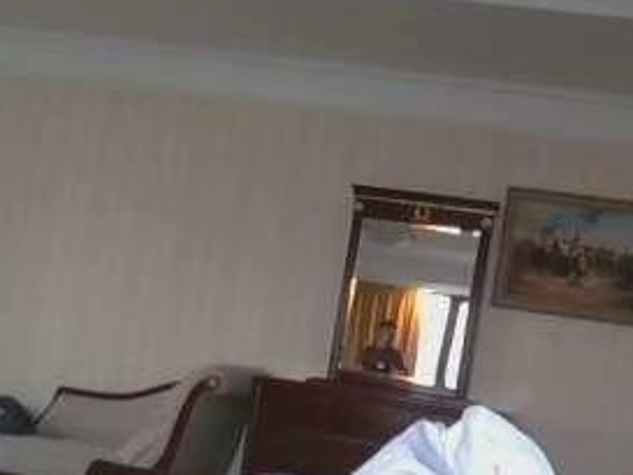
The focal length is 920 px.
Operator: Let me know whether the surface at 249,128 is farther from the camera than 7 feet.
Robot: yes
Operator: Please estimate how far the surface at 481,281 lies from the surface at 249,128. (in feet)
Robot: 4.6 feet
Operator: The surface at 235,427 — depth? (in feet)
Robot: 13.7 feet
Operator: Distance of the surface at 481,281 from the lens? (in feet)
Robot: 14.2 feet
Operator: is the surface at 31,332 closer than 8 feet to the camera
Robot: no
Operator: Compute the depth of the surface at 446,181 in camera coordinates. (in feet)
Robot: 14.7 feet
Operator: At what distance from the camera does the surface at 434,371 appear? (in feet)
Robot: 14.1 feet
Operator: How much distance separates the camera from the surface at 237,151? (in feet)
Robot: 15.7 feet
